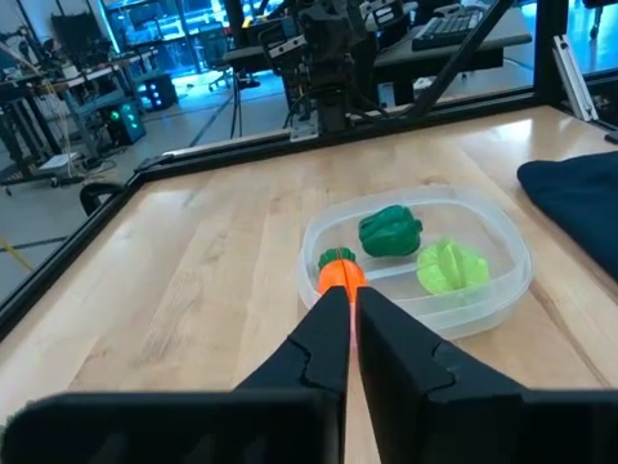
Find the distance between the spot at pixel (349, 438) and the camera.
about 249 millimeters
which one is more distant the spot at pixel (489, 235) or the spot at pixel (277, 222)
the spot at pixel (277, 222)
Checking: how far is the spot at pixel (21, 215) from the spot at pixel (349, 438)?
about 3537 millimeters
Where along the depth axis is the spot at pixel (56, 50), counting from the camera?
about 3625 millimeters
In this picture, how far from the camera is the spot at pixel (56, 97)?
about 3630 millimeters
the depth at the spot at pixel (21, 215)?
about 3062 millimeters
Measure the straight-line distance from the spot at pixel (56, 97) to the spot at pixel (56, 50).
about 400 millimeters
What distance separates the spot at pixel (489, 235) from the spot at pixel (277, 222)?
about 249 millimeters
